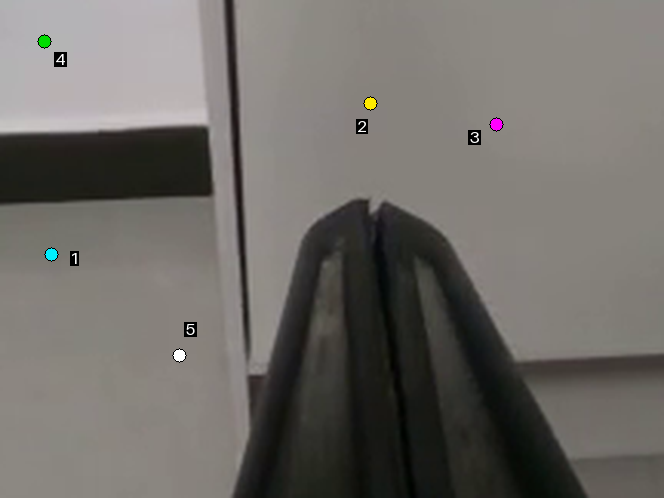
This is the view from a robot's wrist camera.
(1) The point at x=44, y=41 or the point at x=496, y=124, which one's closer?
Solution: The point at x=496, y=124
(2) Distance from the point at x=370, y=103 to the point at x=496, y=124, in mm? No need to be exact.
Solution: 49 millimeters
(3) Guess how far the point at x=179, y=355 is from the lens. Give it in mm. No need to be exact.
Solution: 603 millimeters
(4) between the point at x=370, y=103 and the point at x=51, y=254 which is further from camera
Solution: The point at x=51, y=254
